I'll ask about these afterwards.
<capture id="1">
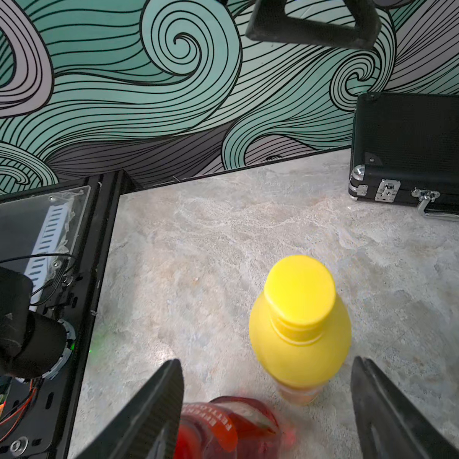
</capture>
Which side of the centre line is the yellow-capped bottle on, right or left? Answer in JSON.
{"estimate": "right"}
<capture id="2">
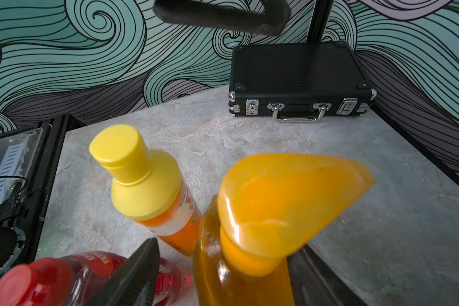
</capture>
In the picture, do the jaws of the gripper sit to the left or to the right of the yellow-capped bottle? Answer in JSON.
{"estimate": "right"}
